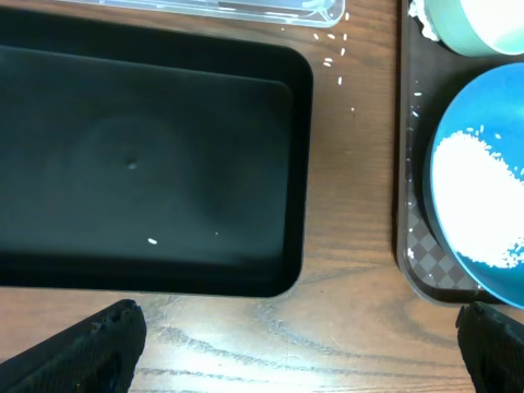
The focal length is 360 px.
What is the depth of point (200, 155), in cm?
28.2
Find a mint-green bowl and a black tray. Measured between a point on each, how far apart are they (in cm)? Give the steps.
Mint-green bowl: pixel (512, 33), depth ≈ 32.0 cm
Black tray: pixel (129, 127), depth ≈ 27.5 cm
Gap across the image ≈ 34.0 cm
Depth gap = 32.0 - 27.5 = 4.5 cm
Straight-line distance = √(gap across the image² + depth gap²) = √(34.0² + 4.5²) = 34.3 cm
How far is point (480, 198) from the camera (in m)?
0.314
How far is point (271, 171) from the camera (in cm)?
29.0
